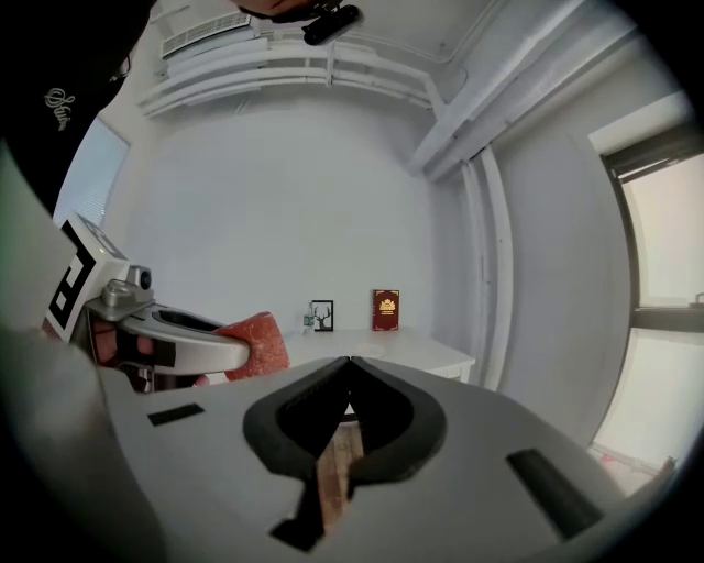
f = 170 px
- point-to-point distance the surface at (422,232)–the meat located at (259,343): 128cm
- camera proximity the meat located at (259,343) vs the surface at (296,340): The meat located at (259,343)
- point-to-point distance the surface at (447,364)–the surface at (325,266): 84cm
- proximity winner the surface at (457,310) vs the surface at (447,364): The surface at (447,364)
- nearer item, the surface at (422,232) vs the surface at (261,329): The surface at (261,329)
